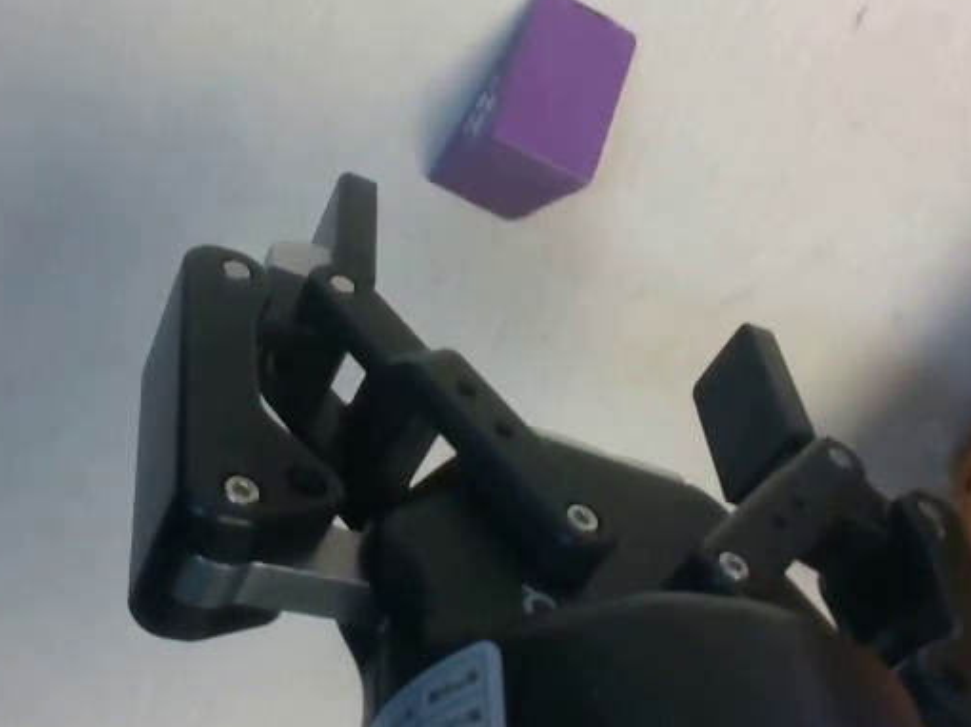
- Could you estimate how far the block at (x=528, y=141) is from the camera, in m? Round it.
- Roughly 0.28 metres from the viewpoint.
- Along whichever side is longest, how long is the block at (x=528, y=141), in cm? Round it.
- Maybe 6 centimetres.
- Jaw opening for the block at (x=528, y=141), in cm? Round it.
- Approximately 3 centimetres.
